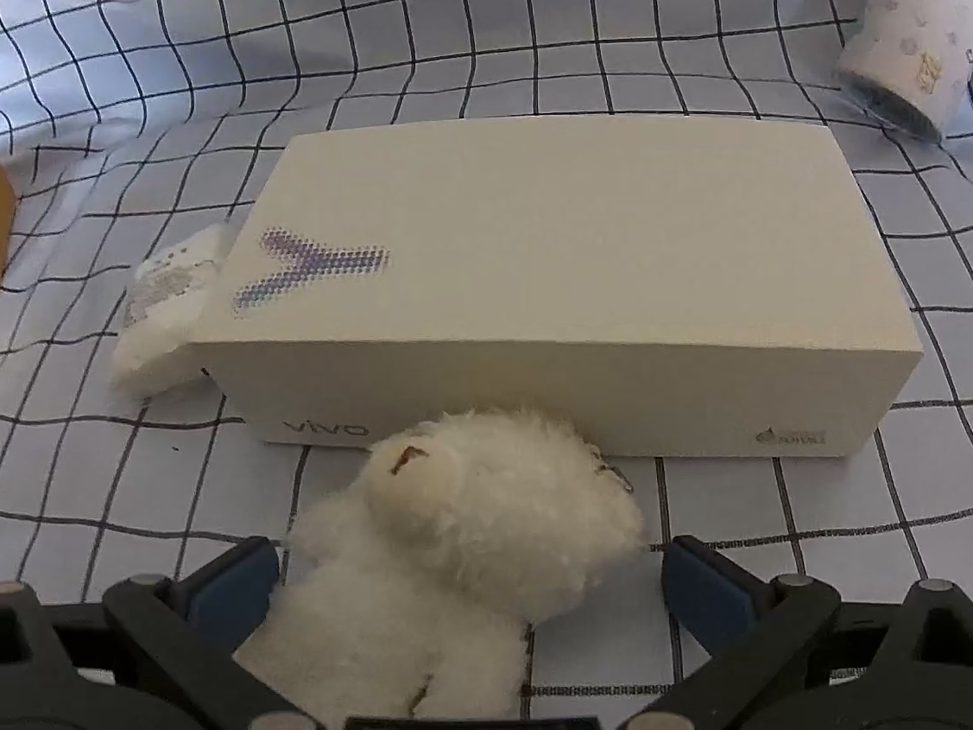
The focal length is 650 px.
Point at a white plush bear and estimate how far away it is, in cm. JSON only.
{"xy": [451, 578], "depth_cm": 12.3}
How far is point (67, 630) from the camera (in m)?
0.070
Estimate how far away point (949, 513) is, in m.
0.136
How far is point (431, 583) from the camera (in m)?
0.123
